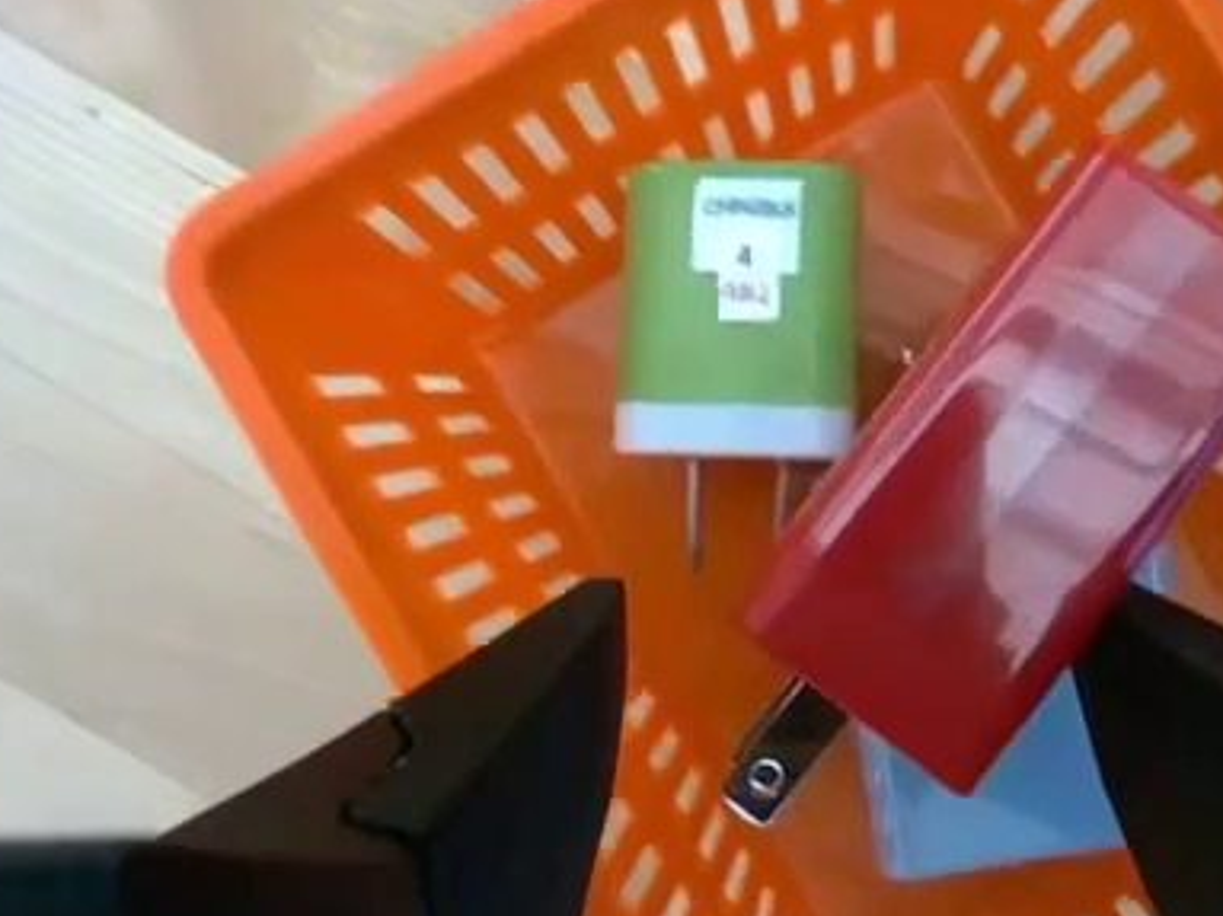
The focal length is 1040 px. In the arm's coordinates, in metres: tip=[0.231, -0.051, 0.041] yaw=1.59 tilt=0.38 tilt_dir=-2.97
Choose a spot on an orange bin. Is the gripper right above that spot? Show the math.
Orange bin: at (391, 521)
Spot straight below the gripper: (866, 623)
Offset right in the picture ≈ -0.054 m
Offset up in the picture ≈ 0.011 m
Picture right, in the arm's axes = (cos(yaw), sin(yaw)) = (cos(1.59), sin(1.59)) = (-0.019, 1.000)
Picture up, in the arm's axes = (-sin(yaw), cos(yaw)) = (-1.000, -0.019)
Move = offset right · picture right + offset up · picture up = -0.054 · (-0.019, 1.000) + 0.011 · (-1.000, -0.019) = (-0.010, -0.054) m
Target = tip + move = (0.231, -0.051) + (-0.010, -0.054) = (0.221, -0.105) m
Length of the move = √((-0.010)² + (-0.054)²) = 0.055 m
Lined up (within 0.02 m)? 0.055 ≥ 0.02, so no
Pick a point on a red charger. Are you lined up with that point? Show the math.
Red charger: at (1026, 486)
Spot straight below the gripper: (866, 623)
Offset right in the picture ≈ 0.013 m
Offset up in the picture ≈ 0.016 m
Picture right, in the arm's axes = (cos(yaw), sin(yaw)) = (cos(1.59), sin(1.59)) = (-0.019, 1.000)
Picture up, in the arm's axes = (-sin(yaw), cos(yaw)) = (-1.000, -0.019)
Move = offset right · picture right + offset up · picture up = 0.013 · (-0.019, 1.000) + 0.016 · (-1.000, -0.019) = (-0.016, 0.013) m
Target = tip + move = (0.231, -0.051) + (-0.016, 0.013) = (0.215, -0.038) m
Length of the move = √((-0.016)² + 0.013²) = 0.021 m
Lined up (within 0.02 m)? 0.021 ≥ 0.02, so no
